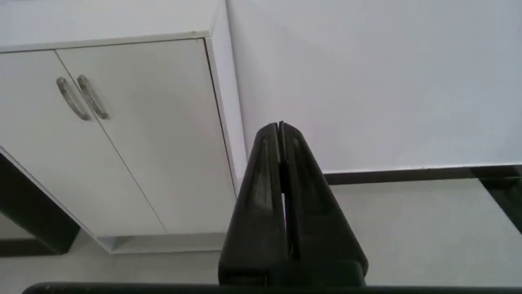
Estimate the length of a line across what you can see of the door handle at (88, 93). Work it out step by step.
Actual span ~ 11.4 cm
Edges: (78, 76), (103, 118)
Apparent span = sqrt((103 - 78)**2 + (118 - 76)**2) = 49 px
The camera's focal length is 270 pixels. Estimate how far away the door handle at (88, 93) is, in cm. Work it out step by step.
Distance = focal length * actual span / apparent span = 270 * 11.4 / 49 = 62.8 cm
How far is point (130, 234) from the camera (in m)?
1.073
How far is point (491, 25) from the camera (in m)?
0.779
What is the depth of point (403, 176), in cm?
120.4
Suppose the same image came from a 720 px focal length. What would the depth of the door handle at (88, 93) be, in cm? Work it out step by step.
Distance = focal length * actual span / apparent span = 720 * 11.4 / 49 = 167.5 cm
